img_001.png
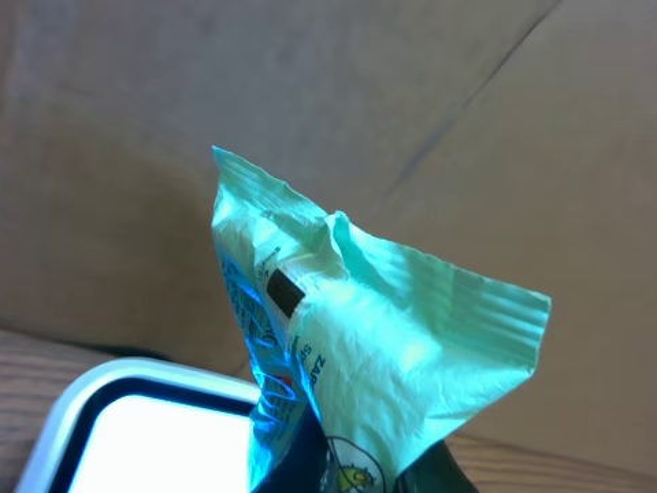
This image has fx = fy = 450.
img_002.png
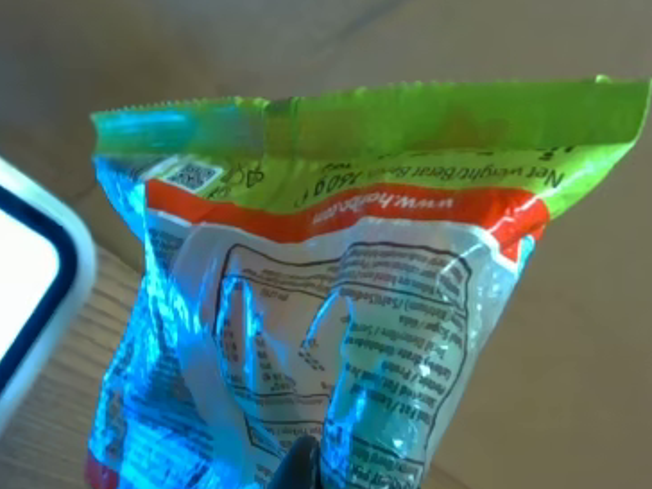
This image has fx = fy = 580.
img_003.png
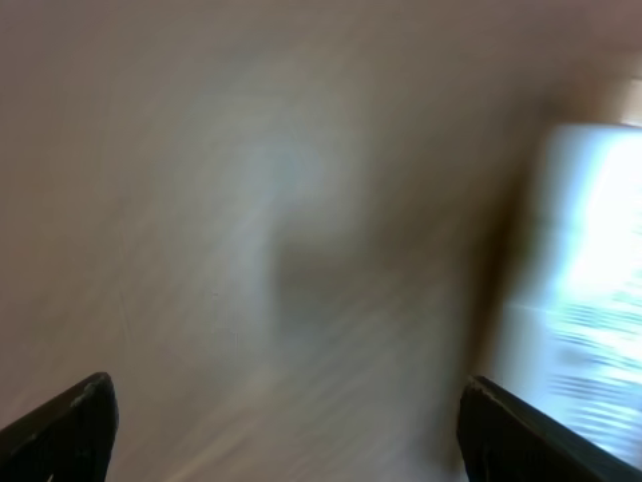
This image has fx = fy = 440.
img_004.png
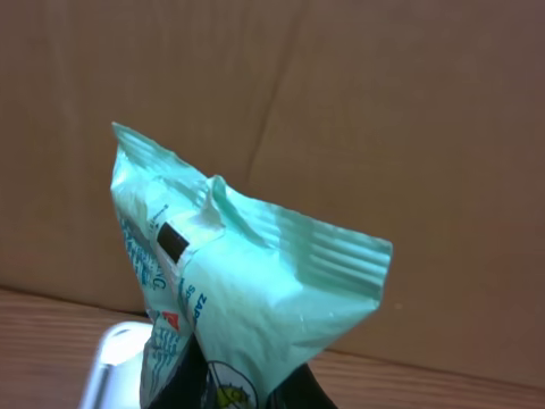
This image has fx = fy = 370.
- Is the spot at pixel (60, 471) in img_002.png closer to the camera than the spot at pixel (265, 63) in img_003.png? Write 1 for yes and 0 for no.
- 0
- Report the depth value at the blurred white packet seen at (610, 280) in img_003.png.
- 6.7 inches
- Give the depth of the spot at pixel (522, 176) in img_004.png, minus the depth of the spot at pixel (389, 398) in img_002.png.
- 8.1 inches
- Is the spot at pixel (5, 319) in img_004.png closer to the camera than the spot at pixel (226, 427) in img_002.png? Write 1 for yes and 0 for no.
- 0
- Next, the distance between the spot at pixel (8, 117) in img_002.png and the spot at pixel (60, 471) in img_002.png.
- 6.1 inches
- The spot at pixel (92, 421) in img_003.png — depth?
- 3.2 inches
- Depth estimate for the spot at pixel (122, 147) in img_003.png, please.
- 8.1 inches
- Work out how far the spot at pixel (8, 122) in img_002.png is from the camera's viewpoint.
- 10.0 inches
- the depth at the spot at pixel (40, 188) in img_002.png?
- 7.4 inches
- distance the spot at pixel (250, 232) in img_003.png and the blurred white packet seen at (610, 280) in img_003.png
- 5.8 inches
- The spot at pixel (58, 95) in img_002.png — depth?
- 9.4 inches
